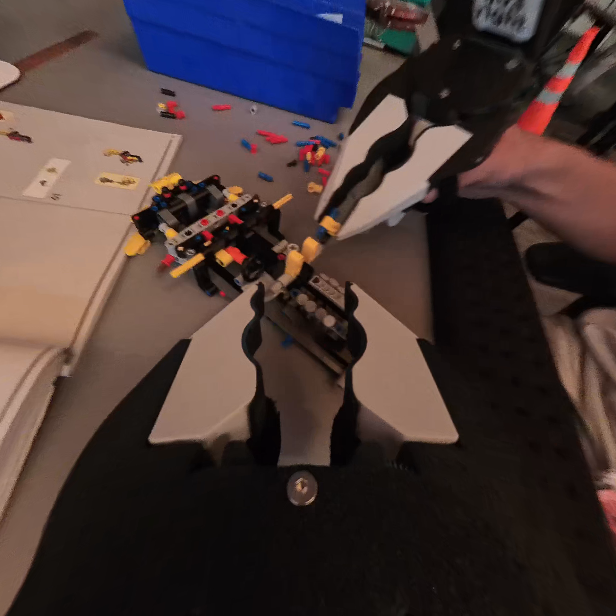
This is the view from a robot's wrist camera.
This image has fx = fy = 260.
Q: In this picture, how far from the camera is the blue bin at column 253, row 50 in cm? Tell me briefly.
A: The camera is 31.6 centimetres from the blue bin at column 253, row 50.
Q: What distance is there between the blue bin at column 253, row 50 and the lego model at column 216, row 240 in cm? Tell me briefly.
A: Roughly 29.4 centimetres.
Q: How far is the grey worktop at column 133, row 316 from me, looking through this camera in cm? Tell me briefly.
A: About 18.8 centimetres from the camera.
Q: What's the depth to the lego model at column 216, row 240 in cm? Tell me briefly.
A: 18.9 centimetres.
